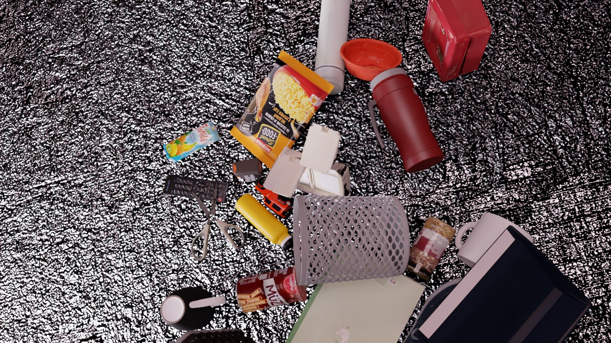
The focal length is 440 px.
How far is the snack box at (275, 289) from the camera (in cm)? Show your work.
Edges: (237, 300), (305, 287)
Actual size across the line of sight ≈ 13.4 cm
Apparent size = √((305 - 237)² + (300 - 287)²) = 69 px
Depth = focal length × actual size / apparent size = 440 × 13.4 / 69 = 85.4 cm
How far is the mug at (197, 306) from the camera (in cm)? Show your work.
Edges: (161, 303), (225, 303)
Actual size across the line of sight ≈ 12.5 cm
Apparent size = 225 - 161 = 64 px
Depth = focal length × actual size / apparent size = 440 × 12.5 / 64 = 85.9 cm
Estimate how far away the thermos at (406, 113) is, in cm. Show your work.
Edges: (380, 73), (420, 170)
Actual size across the line of sight ≈ 21.0 cm
Apparent size = √((420 - 380)² + (170 - 73)²) = 105 px
Depth = focal length × actual size / apparent size = 440 × 21.0 / 105 = 88.0 cm
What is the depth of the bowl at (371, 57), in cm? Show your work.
Edges: (340, 55), (402, 55)
Actual size across the line of sight ≈ 12.9 cm
Apparent size = 402 - 340 = 62 px
Depth = focal length × actual size / apparent size = 440 × 12.9 / 62 = 91.5 cm
